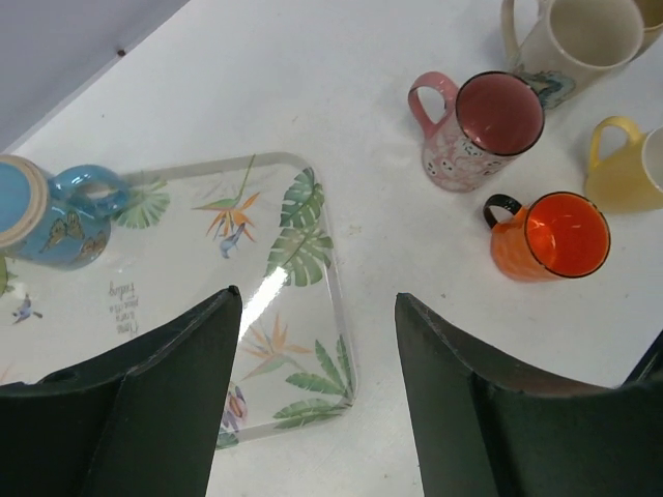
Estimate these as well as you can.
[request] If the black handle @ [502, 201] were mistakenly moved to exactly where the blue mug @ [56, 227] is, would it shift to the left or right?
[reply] left
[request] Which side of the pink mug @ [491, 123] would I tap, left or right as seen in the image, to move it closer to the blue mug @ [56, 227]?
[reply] right
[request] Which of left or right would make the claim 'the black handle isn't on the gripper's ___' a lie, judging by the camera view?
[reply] right
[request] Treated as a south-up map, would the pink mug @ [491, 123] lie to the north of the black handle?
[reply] no
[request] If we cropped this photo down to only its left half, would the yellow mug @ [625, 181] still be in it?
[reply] no
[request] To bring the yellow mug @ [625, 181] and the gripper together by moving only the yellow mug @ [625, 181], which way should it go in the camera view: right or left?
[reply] left
